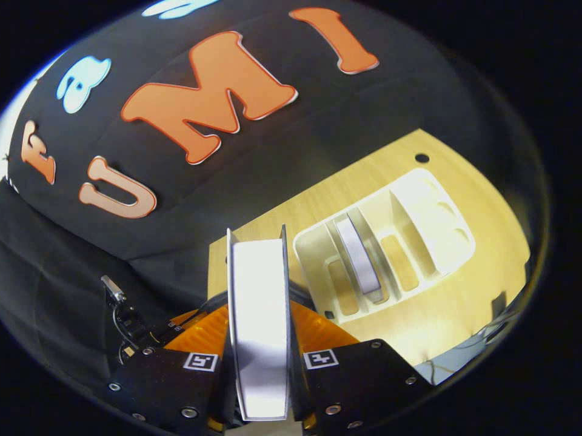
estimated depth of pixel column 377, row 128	0.581 metres
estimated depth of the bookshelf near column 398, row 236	0.493 metres
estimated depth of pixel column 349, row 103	0.465 metres
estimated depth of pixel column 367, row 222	0.423 metres
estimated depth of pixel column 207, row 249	0.962 metres
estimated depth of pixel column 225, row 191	0.662 metres
